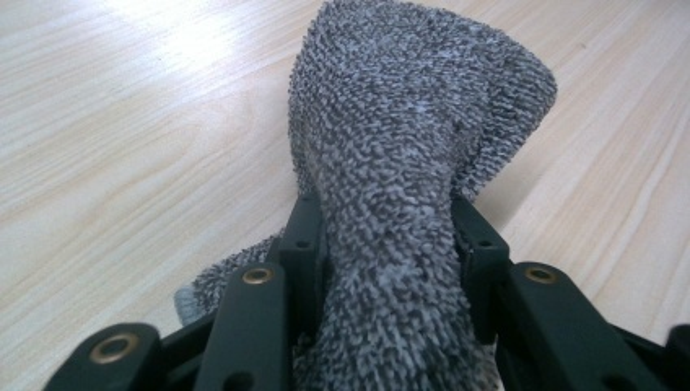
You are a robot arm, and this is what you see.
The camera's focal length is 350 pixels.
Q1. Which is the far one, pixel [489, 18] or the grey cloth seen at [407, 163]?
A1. pixel [489, 18]

